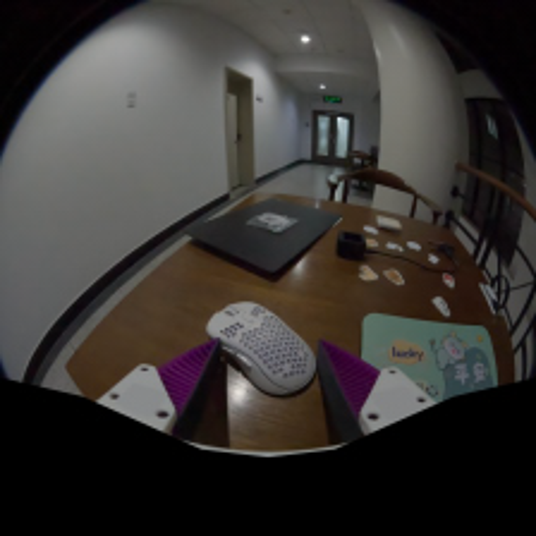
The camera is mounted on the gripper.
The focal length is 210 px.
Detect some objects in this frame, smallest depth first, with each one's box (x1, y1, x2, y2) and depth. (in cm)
small paper sticker: [433, 297, 450, 316]; 24.4 cm
small paper sticker: [383, 268, 404, 285]; 30.9 cm
small paper sticker: [359, 266, 378, 282]; 31.4 cm
black charger: [337, 232, 366, 261]; 34.1 cm
black laptop: [187, 199, 340, 275]; 39.3 cm
wooden chair: [328, 168, 443, 225]; 104.8 cm
glass double door: [311, 110, 354, 165]; 530.4 cm

